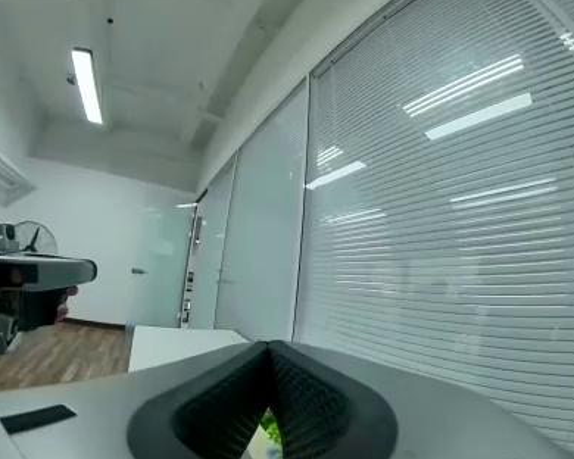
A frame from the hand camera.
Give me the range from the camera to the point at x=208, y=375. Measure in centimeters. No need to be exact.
about 7 cm
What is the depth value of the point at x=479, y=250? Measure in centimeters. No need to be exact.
about 32 cm
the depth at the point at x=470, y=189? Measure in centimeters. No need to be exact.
about 35 cm
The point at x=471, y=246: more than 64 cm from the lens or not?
nope
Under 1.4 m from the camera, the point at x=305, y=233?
yep
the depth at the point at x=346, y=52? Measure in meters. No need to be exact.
about 0.73 m
